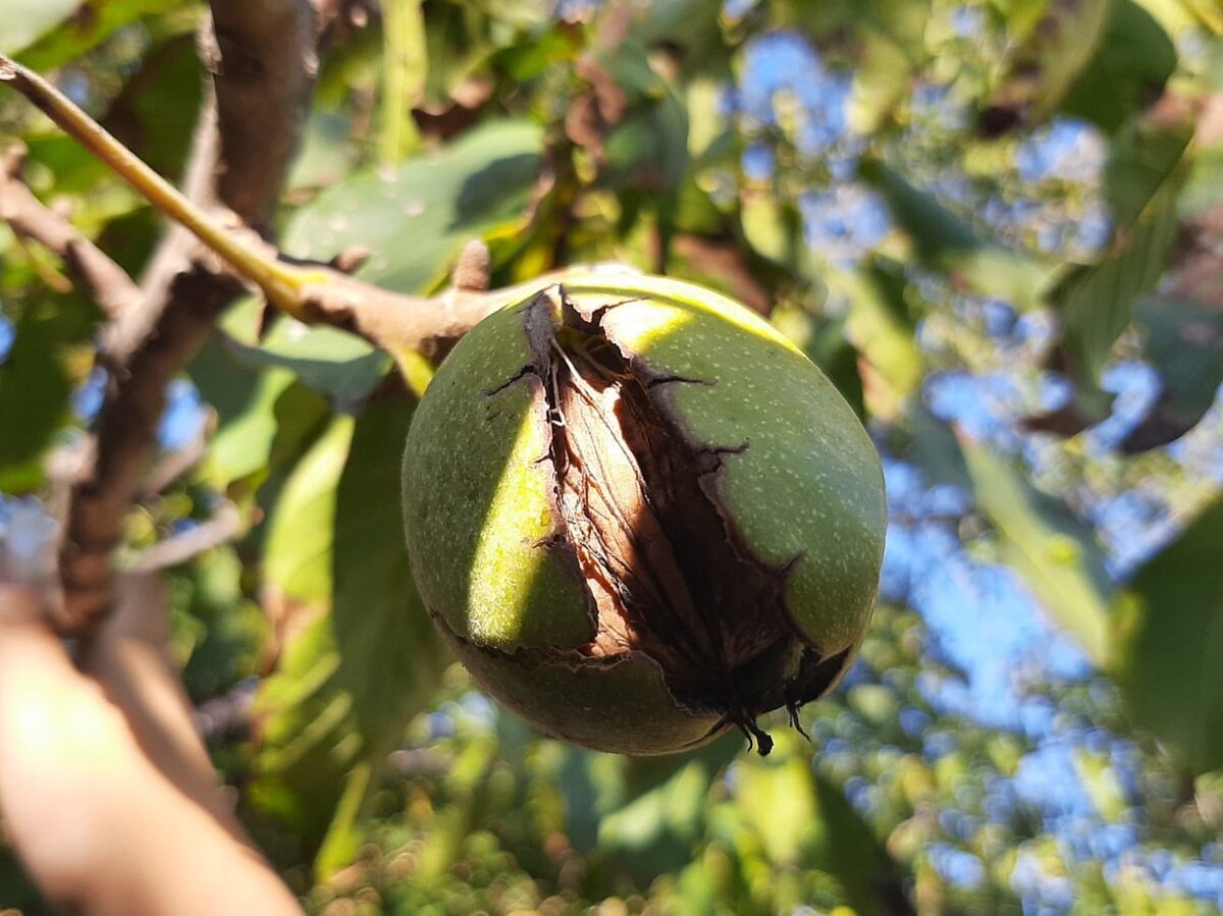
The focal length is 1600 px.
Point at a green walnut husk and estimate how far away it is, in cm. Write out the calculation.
Location: (642, 515)
Edges: (452, 354), (837, 680)
Size in the image = sqrt((837 - 452)**2 + (680 - 354)**2) = 504 px
Physical size ~ 5.1 cm
Depth = focal length * physical size / size in the image = 1600 * 5.1 / 504 = 16.2 cm
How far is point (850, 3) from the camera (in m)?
0.294
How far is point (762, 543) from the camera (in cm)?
15.5
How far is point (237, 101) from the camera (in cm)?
19.2
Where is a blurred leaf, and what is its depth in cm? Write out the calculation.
Location: (344, 643)
Edges: (323, 874), (374, 401)
Size in the image = sqrt((374 - 323)**2 + (874 - 401)**2) = 476 px
Physical size ~ 7.2 cm
Depth = focal length * physical size / size in the image = 1600 * 7.2 / 476 = 24.2 cm
